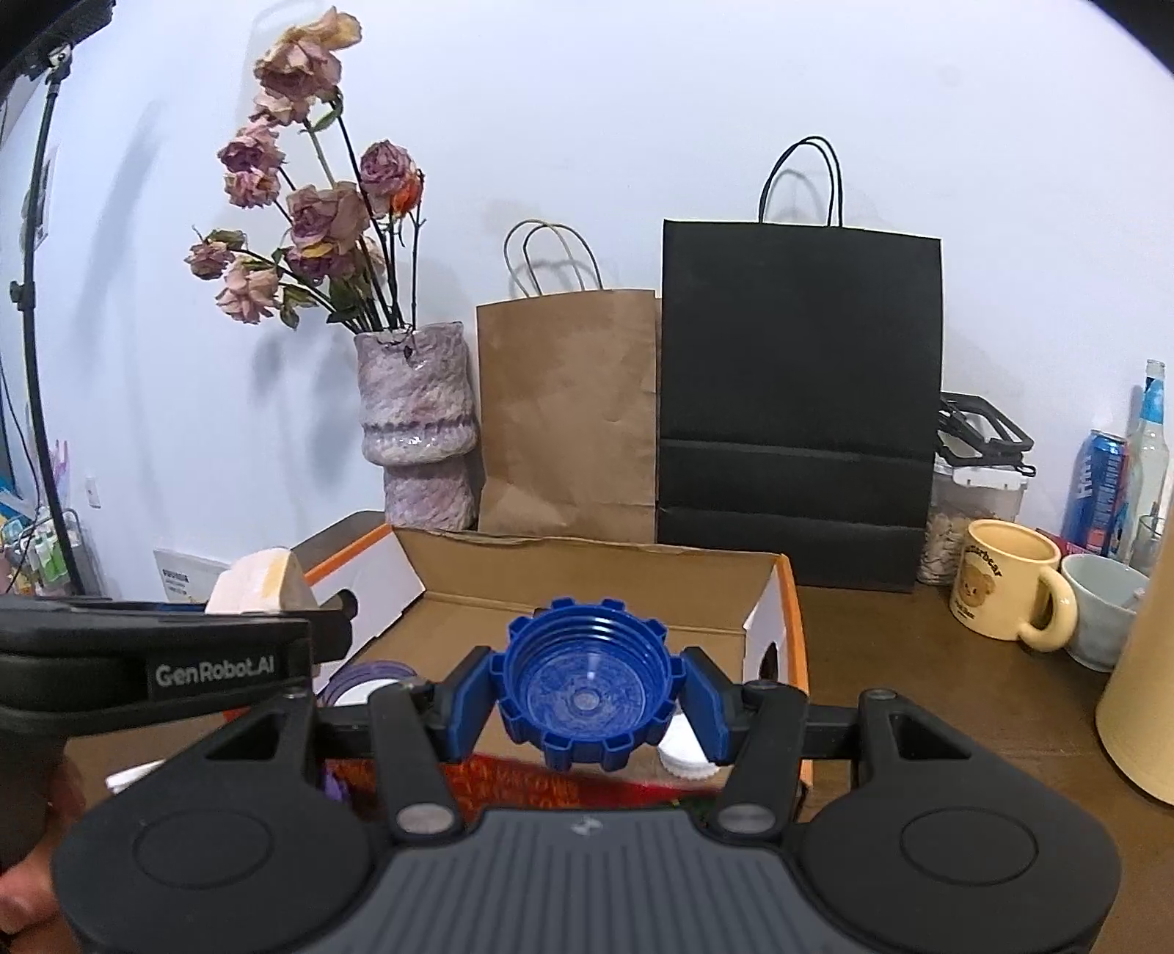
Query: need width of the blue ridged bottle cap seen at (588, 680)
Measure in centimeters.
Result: About 4.6 centimeters, judging by the image.
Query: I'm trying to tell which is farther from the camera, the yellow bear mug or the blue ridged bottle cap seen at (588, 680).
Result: My answer is the yellow bear mug.
